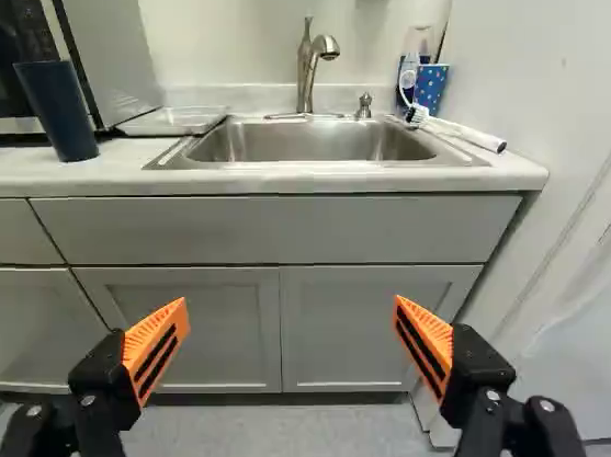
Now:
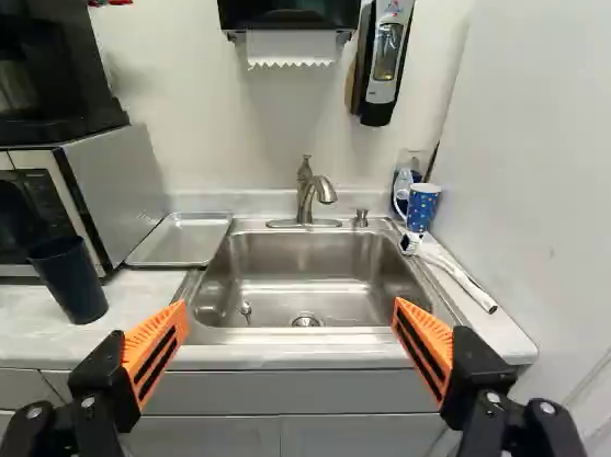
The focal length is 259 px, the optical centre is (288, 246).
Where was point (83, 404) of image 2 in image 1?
on the gripper
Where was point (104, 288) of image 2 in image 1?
[95, 141]
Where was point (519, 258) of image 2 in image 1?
[530, 88]
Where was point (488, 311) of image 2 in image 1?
[496, 151]
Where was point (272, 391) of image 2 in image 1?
[271, 226]
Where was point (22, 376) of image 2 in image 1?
[10, 212]
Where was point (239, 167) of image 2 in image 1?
[236, 56]
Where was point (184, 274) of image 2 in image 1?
[178, 140]
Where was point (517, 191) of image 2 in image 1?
[528, 20]
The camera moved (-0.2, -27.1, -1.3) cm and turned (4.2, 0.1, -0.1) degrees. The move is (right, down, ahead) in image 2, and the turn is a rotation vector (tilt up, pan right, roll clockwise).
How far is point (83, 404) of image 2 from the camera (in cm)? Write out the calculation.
In image 1: it moves with the camera, so can't triangulate
Estimated depth ≈ 9.8 cm
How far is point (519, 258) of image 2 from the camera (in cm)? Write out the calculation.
In image 1: (530, 88)
Lens distortion: too large to triangulate
Estimated depth ≈ 47.7 cm
